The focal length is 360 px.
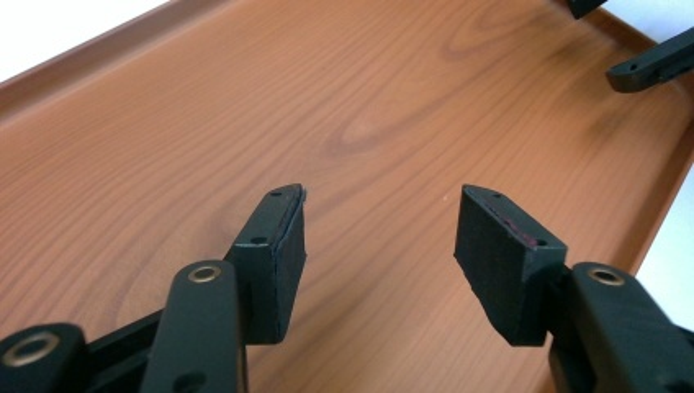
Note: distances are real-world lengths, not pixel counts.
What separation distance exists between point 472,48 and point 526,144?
0.072m

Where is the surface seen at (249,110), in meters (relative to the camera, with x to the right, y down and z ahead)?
(-0.049, -0.044, 0.181)

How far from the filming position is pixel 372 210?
0.167 m

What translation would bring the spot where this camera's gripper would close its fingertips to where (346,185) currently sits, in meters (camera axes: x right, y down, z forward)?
(-0.010, -0.011, 0.057)

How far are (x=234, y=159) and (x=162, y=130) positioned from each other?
3.8 cm

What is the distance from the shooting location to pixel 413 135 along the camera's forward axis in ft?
0.614

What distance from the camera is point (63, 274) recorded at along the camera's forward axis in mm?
139

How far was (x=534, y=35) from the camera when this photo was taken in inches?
9.25

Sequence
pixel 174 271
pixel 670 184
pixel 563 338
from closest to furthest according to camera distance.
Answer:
pixel 563 338
pixel 174 271
pixel 670 184

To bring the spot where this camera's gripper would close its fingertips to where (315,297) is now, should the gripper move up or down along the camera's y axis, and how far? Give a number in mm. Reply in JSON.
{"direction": "down", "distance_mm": 35}

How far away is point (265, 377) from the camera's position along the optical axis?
133 millimetres

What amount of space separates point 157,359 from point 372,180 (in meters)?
0.132

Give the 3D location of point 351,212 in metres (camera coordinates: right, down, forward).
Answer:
(0.003, 0.008, 0.165)

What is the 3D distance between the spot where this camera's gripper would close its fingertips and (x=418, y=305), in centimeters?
5.9

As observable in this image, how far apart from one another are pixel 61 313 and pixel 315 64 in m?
0.163

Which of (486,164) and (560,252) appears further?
(486,164)

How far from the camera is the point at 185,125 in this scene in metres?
0.173

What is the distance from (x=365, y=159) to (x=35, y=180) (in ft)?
0.484

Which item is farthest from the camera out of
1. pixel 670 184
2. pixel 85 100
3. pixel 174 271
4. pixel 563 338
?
pixel 670 184

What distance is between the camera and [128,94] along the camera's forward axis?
0.577 feet

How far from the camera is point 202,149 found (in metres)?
0.168

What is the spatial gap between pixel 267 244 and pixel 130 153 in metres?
0.126

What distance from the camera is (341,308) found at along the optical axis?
0.481 ft

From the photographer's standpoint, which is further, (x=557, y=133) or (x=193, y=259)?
(x=557, y=133)

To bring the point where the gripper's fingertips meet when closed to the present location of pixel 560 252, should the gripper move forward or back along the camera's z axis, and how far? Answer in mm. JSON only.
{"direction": "back", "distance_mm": 41}

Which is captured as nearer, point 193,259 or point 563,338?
point 563,338

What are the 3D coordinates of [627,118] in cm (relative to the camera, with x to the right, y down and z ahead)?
(17.3, -4.7, 21.5)
